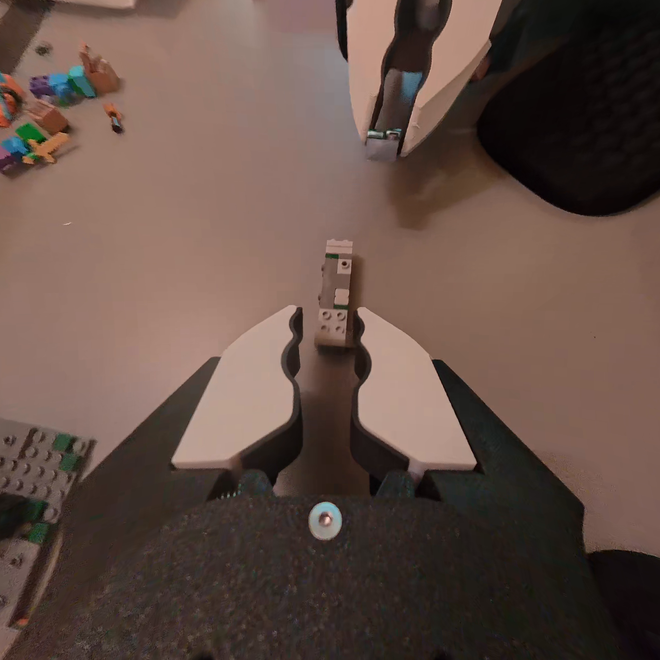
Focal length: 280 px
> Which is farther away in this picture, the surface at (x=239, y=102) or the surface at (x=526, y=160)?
surface at (x=239, y=102)
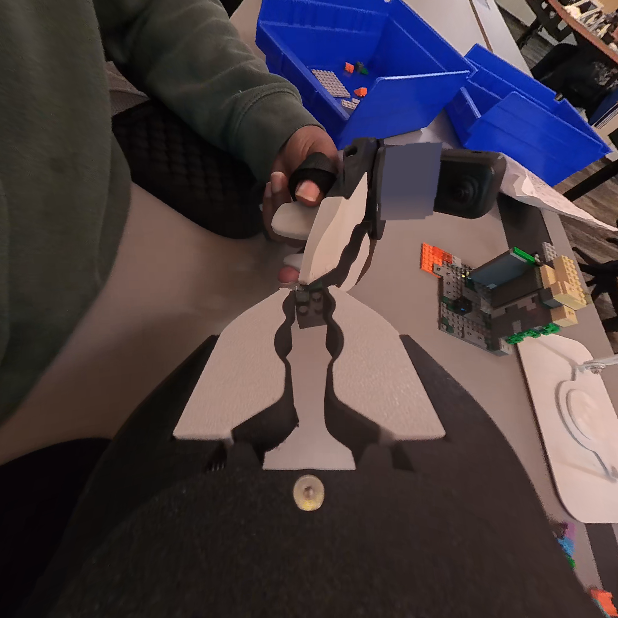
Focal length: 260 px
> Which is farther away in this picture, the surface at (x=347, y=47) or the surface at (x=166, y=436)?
surface at (x=347, y=47)
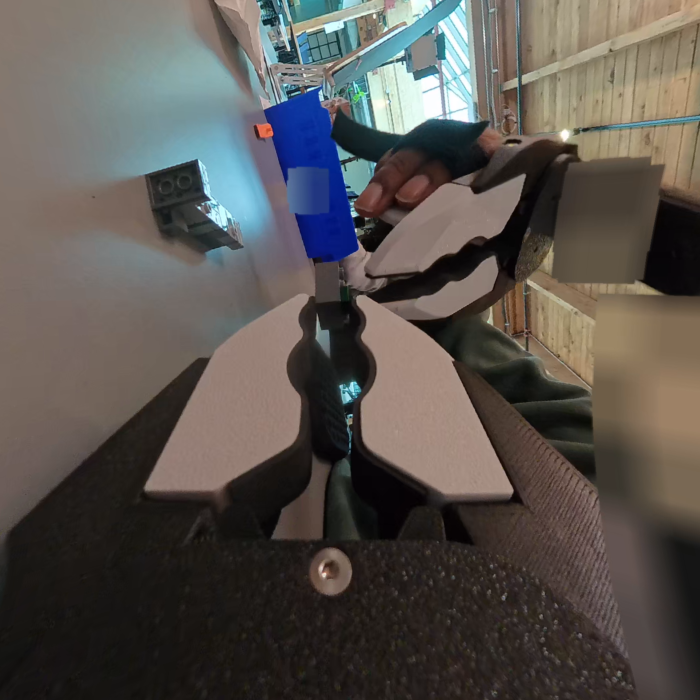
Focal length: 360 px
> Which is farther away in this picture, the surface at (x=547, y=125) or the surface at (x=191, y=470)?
surface at (x=547, y=125)
